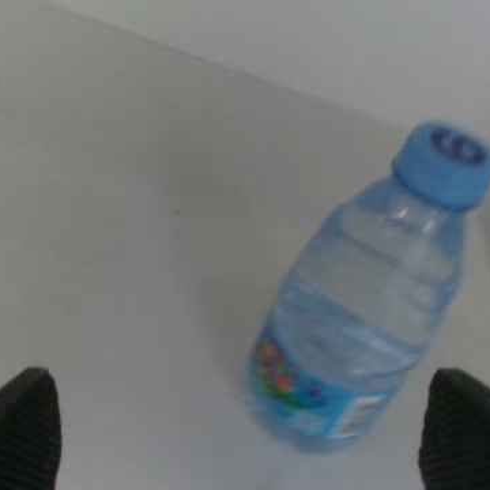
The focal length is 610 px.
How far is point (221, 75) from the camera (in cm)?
52.9
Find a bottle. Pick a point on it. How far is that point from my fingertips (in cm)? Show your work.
Where the fingertips would meet: at (246, 407), depth ~ 11.9 cm
Bottle: at (370, 283), depth ~ 21.6 cm
Ahead = object depth - fingertip depth = 21.6 - 11.9 = 9.7 cm
Right of the fingertips ~ 4.9 cm
Down from the fingertips ~ -1.8 cm
Straight-line distance = sqrt(ahead**2 + right**2 + down**2) = sqrt(9.7**2 + 4.9**2 + (-1.8)**2) = 11.0 cm
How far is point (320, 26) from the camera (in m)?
0.517
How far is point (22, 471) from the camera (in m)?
0.099
